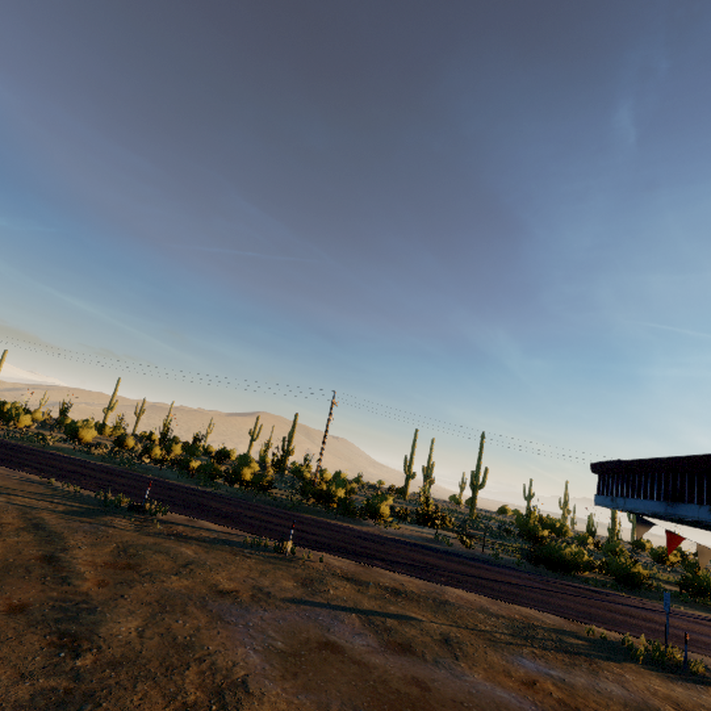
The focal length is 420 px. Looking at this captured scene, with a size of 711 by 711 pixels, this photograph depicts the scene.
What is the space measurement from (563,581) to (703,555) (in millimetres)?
17298

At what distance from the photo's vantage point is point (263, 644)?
806cm

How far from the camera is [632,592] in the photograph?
24184 mm

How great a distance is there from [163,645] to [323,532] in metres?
13.8

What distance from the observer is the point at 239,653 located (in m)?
7.48

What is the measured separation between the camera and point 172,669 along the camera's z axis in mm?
6499

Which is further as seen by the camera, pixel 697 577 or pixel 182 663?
pixel 697 577

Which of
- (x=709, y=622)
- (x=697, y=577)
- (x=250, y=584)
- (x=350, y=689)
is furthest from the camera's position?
(x=697, y=577)

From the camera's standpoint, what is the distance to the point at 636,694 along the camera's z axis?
9.86 metres

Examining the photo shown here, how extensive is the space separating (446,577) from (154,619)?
12001 mm

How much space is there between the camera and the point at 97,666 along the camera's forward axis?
6.15m

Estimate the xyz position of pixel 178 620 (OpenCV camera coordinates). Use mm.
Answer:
(-3589, 5373, 8163)

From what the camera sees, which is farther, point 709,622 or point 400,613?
point 709,622

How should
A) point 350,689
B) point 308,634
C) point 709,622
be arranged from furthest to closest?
point 709,622 → point 308,634 → point 350,689

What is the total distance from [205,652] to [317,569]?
6907 millimetres

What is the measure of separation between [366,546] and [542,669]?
10273 mm

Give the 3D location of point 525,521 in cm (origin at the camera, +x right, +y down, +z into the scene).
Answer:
(1840, 1844, 4706)

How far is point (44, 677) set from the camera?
18.3 feet

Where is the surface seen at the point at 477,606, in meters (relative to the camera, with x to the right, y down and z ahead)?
(3.92, 8.25, 13.82)

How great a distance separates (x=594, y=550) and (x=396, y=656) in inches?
1799

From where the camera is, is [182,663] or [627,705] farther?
[627,705]

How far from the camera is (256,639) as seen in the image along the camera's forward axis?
8.21m

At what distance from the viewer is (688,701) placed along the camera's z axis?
10.2m
